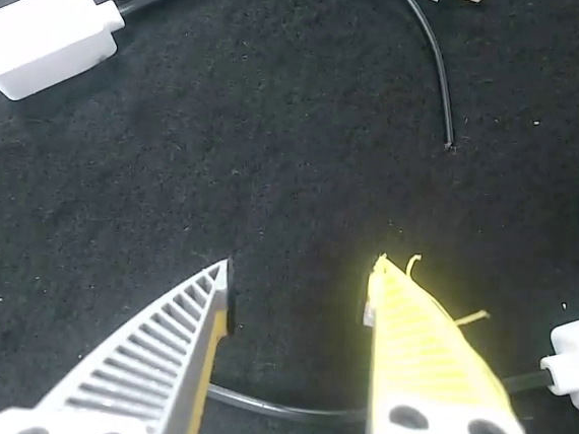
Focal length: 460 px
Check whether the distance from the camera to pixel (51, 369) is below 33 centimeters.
Yes
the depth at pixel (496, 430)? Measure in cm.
7.4 centimeters
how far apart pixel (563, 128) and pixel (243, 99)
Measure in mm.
124 millimeters
